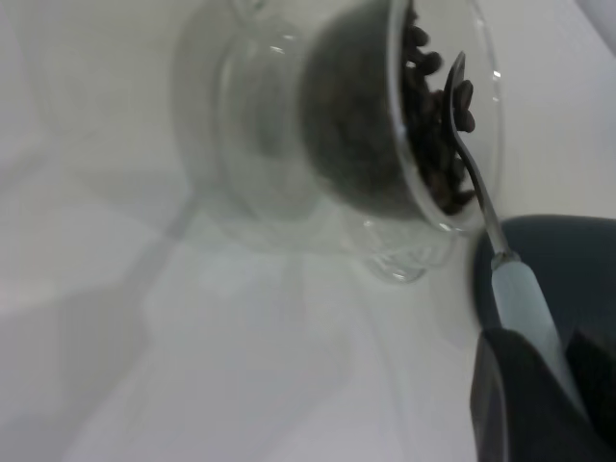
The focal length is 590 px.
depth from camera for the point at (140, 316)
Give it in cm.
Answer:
20.0
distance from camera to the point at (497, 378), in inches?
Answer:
4.0
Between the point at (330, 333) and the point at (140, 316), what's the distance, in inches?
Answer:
4.3
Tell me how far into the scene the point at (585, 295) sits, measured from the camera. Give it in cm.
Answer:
33.7
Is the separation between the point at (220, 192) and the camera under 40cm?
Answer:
yes
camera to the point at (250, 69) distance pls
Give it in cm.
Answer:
24.7
